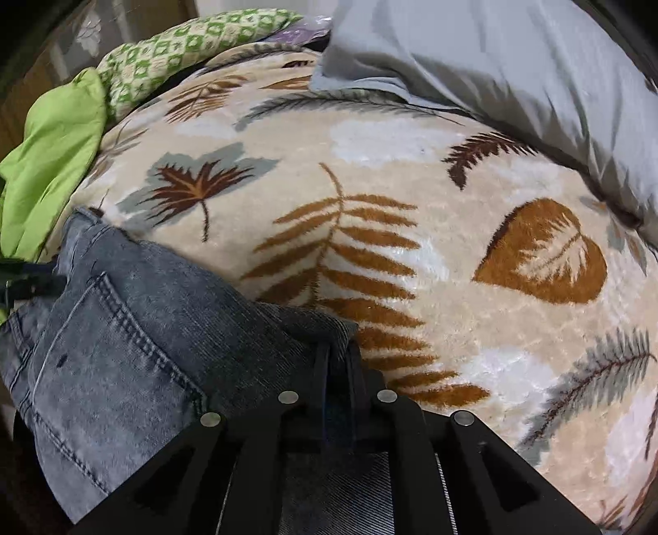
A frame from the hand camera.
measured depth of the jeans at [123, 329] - 105 mm.
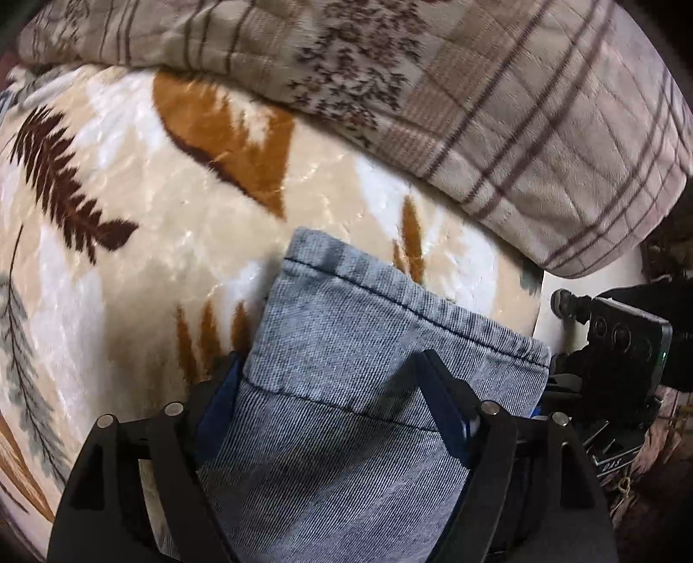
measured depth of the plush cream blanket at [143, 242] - 106 mm.
